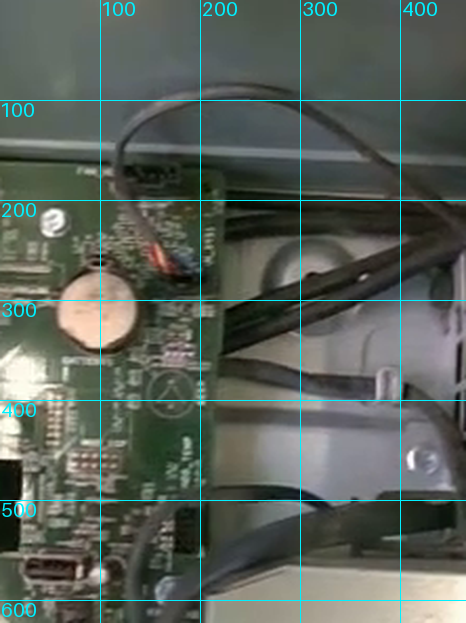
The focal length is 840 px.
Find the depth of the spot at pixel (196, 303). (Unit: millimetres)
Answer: 219
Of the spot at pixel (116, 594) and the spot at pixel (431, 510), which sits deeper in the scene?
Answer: spot at pixel (116, 594)
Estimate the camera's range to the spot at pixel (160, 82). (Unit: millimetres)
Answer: 197
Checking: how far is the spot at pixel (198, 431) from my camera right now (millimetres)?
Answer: 213
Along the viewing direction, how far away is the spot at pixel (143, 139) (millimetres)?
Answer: 223
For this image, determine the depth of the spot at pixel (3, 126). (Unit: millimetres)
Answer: 225
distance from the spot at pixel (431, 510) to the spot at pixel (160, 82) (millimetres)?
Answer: 113
